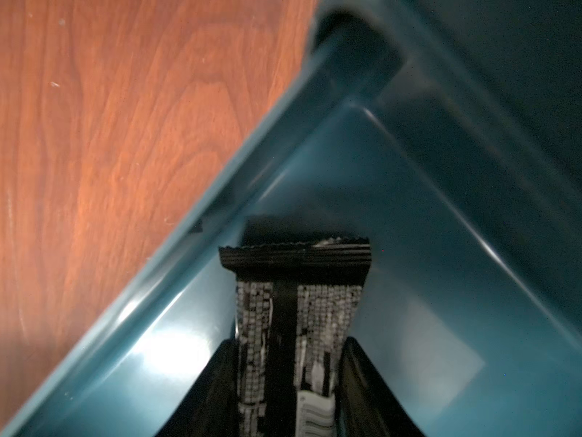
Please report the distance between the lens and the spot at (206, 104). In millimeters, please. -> The spot at (206, 104) lies at roughly 99 millimeters from the camera.
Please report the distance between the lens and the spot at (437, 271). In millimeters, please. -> The spot at (437, 271) lies at roughly 105 millimeters from the camera.
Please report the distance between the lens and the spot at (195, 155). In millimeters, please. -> The spot at (195, 155) lies at roughly 99 millimeters from the camera.
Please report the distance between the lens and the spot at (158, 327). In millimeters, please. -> The spot at (158, 327) lies at roughly 100 millimeters from the camera.
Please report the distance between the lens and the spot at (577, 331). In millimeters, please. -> The spot at (577, 331) lies at roughly 107 millimeters from the camera.
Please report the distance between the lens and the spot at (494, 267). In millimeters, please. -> The spot at (494, 267) lies at roughly 106 millimeters from the camera.
